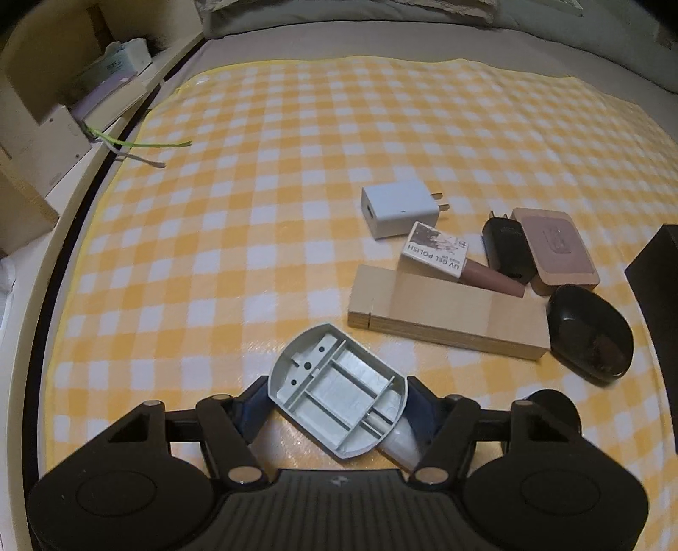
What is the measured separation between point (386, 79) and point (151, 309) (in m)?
0.399

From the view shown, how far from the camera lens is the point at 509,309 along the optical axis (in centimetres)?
17.0

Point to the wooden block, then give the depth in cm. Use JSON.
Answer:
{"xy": [449, 312], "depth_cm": 17.0}

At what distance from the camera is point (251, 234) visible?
0.220m

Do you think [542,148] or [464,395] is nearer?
[464,395]

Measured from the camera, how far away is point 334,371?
15.4 cm

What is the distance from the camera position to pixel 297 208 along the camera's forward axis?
9.11 inches

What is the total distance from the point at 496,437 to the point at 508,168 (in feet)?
0.914

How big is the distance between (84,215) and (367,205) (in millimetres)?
295

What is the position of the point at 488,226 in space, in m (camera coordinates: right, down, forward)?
(0.110, -0.060, 0.209)

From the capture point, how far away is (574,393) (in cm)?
16.1

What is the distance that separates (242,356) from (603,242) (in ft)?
1.054

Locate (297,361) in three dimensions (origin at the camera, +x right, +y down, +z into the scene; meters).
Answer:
(-0.021, 0.027, 0.157)

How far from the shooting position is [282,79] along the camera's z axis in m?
0.347

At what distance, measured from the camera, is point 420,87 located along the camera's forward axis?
339mm

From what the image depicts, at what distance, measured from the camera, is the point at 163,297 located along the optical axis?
0.643 ft

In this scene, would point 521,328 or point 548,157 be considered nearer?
point 521,328

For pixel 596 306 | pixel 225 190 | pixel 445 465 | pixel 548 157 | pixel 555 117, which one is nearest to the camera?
pixel 445 465
